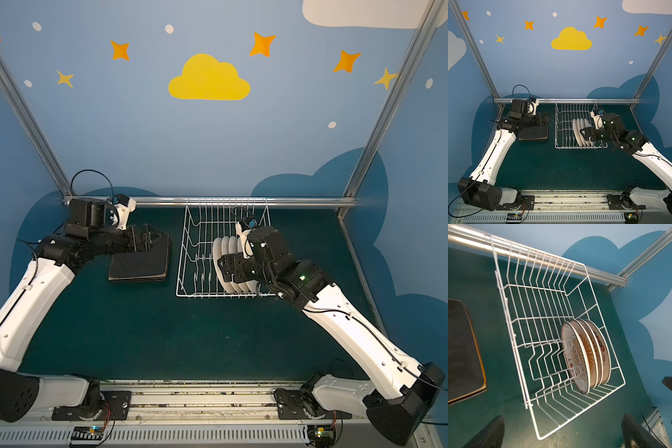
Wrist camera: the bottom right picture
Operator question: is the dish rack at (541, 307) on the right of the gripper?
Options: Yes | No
No
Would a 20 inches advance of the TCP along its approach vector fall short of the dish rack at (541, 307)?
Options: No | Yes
No
